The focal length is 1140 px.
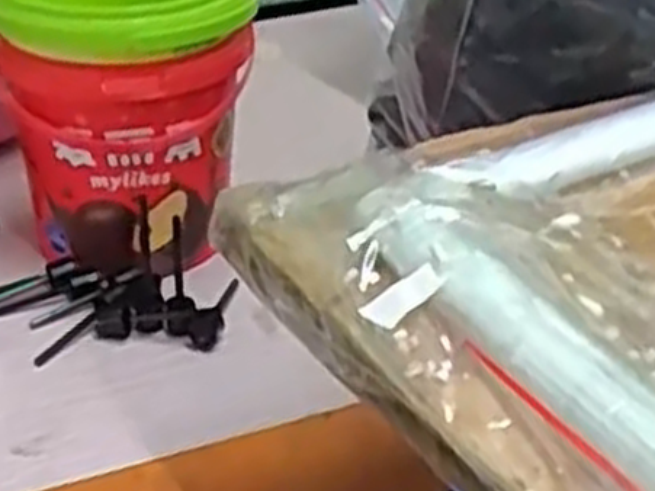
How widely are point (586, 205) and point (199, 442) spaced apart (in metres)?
0.201

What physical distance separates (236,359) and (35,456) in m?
0.111

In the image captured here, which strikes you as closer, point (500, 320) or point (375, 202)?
point (500, 320)

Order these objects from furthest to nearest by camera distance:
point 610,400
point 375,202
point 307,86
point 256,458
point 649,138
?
1. point 307,86
2. point 256,458
3. point 649,138
4. point 375,202
5. point 610,400

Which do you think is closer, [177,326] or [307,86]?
[177,326]

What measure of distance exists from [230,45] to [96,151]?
0.084m

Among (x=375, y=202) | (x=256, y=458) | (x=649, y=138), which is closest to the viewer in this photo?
(x=375, y=202)

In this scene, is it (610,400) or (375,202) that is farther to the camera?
(375,202)

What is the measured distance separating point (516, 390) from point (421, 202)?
8.3 cm

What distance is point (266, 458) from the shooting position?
0.481 metres

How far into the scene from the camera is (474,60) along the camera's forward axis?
50.4 centimetres

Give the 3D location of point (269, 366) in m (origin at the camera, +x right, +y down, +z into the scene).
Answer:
(-0.028, 0.057, 0.537)

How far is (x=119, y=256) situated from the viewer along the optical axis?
58.2cm

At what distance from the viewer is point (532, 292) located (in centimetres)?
32.3

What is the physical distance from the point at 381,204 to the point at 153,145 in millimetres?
224

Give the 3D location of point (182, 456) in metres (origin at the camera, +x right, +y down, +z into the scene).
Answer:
(-0.062, 0.091, 0.483)

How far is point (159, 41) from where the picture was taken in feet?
1.746

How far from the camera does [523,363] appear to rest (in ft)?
0.985

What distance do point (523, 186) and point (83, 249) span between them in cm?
28.2

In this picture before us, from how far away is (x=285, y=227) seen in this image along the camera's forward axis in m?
0.380

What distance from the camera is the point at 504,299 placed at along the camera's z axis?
319 millimetres

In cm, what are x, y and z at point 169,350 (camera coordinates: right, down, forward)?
(-7.7, 5.1, 54.7)

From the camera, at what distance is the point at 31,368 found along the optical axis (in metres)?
0.532
